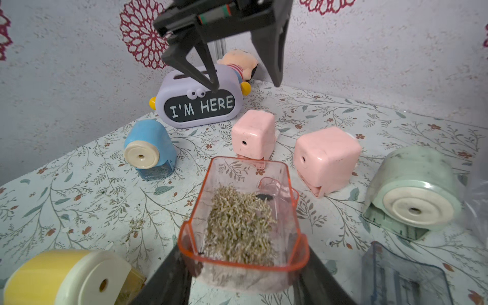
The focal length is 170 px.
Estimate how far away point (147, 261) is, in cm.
21.1
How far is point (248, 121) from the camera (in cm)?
27.0
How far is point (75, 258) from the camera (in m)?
0.141
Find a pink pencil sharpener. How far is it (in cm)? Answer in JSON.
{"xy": [328, 149], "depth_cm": 20.8}
